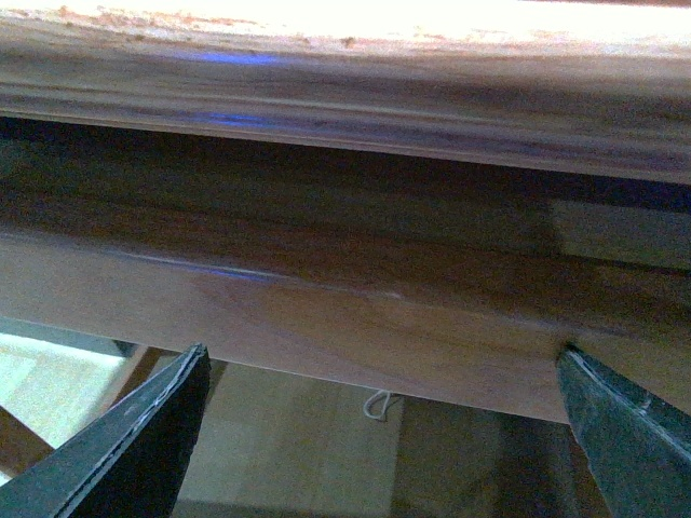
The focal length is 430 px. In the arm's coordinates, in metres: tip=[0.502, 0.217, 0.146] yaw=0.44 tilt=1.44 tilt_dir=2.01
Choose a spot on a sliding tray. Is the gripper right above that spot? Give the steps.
Sliding tray: at (355, 312)
Where the gripper would land: (379, 360)
Offset right in the picture ≈ -0.006 m
Offset up in the picture ≈ 0.011 m
Picture right, in the arm's axes = (cos(yaw), sin(yaw)) = (cos(0.44), sin(0.44)) = (0.905, 0.426)
Picture up, in the arm's axes = (-sin(yaw), cos(yaw)) = (-0.426, 0.905)
Move = offset right × picture right + offset up × picture up = -0.006 × (0.905, 0.426) + 0.011 × (-0.426, 0.905) = (-0.010, 0.007) m
Target = tip + move = (0.502, 0.217) + (-0.010, 0.007) = (0.492, 0.224) m
Distance to move = √((-0.010)² + 0.007²) = 0.012 m
Lined up (within 0.02 m)? 0.012 < 0.02, so yes
